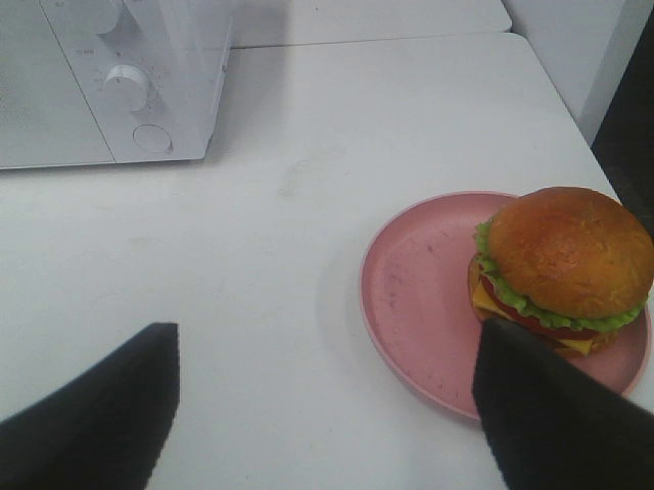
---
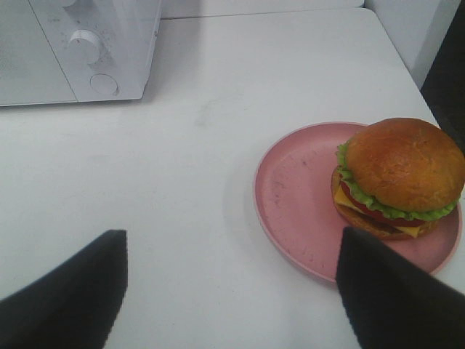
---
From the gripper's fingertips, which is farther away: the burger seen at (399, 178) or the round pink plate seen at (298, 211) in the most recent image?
the round pink plate
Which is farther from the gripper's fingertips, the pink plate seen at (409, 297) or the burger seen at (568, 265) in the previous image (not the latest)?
the pink plate
